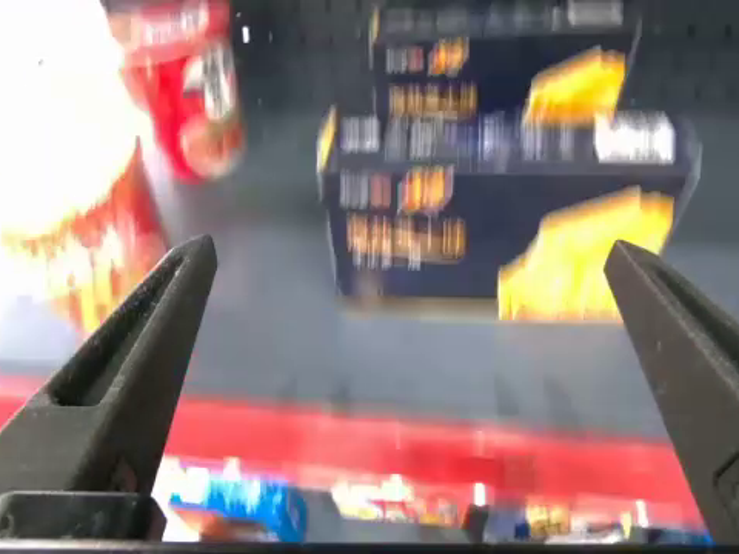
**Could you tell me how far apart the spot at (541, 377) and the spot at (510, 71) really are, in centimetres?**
17.6 cm

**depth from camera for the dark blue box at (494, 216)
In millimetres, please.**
219 mm

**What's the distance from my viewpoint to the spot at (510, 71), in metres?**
0.293 m

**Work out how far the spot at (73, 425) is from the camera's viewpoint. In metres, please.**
0.073 m

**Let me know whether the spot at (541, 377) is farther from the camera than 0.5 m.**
nope

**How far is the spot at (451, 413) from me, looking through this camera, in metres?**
0.241 m

